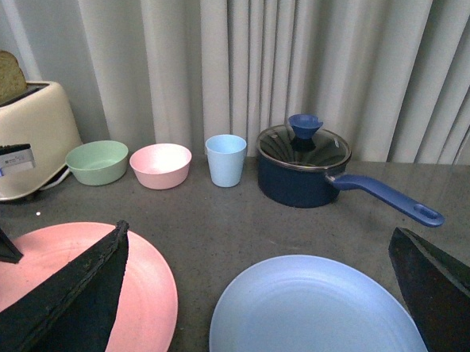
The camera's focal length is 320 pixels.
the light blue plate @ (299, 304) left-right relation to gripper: right
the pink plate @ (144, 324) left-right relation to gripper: left
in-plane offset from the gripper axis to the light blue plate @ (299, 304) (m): right by 0.08; down by 0.27
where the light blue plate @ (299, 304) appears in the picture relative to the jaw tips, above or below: below
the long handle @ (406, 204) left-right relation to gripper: right
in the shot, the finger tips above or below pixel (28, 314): above
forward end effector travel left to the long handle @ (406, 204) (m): 0.26
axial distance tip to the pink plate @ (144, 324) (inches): 5
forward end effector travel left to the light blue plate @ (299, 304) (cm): 17
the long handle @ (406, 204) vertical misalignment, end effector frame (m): down by 0.18
